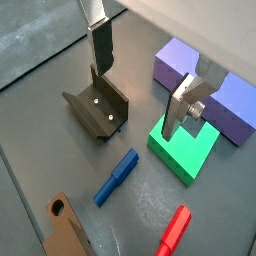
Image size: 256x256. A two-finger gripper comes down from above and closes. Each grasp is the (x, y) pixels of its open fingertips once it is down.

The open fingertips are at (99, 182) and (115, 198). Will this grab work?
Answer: Yes

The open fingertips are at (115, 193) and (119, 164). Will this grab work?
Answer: No

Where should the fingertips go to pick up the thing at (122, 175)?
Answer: [[109, 168], [125, 189]]

